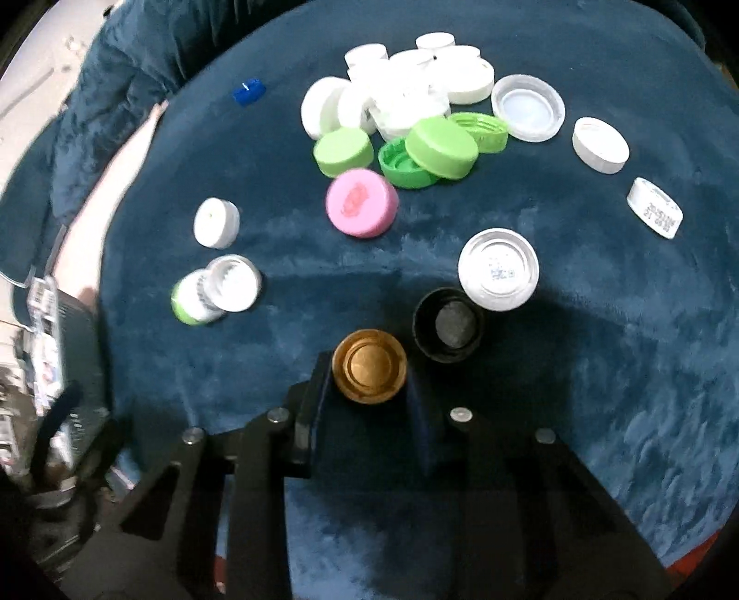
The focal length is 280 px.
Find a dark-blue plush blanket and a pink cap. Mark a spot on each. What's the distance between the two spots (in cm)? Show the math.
Dark-blue plush blanket: at (550, 361), depth ≈ 9.1 cm
Pink cap: at (360, 199), depth ≈ 11.1 cm
Offset in the image plane ≈ 9.8 cm
Depth offset = 11.1 - 9.1 = 2.0 cm
Distance = √(offset in the image plane² + depth offset²) = √(9.8² + 2.0²) = 10.0 cm
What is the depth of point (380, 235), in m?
0.122
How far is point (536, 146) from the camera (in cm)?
10.6
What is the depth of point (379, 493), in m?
0.103
